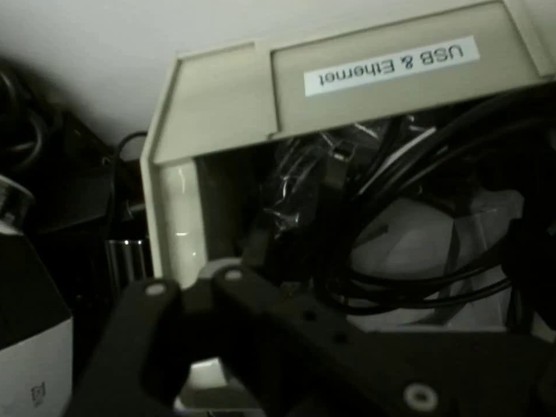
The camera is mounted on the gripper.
the spot at pixel <415, 300> camera depth	260 mm
the beige bin at <387, 104> z distance from camera	161 mm
farther of the spot at pixel <322, 175> and the spot at pixel <292, 132>	The spot at pixel <322, 175>
farther one between the spot at pixel <204, 399> and the spot at pixel <350, 338>	The spot at pixel <204, 399>
range to the spot at pixel <291, 318>	89 mm
the spot at pixel <204, 399> / the beige bin at <387, 104> distance	137 mm
